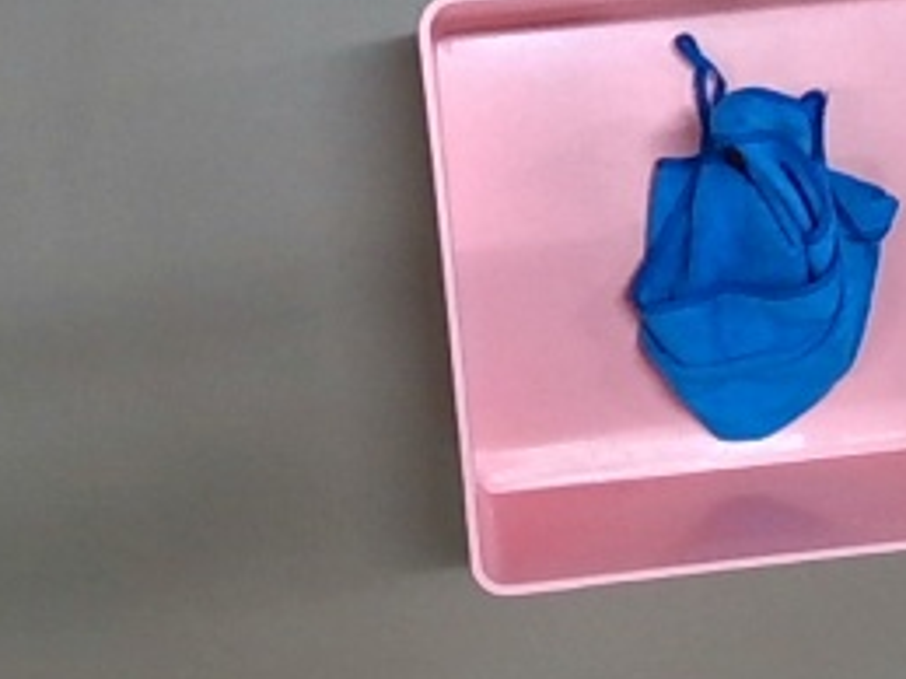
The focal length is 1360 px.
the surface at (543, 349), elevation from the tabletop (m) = 0.000
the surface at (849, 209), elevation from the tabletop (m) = 0.016
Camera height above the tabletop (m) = 0.620
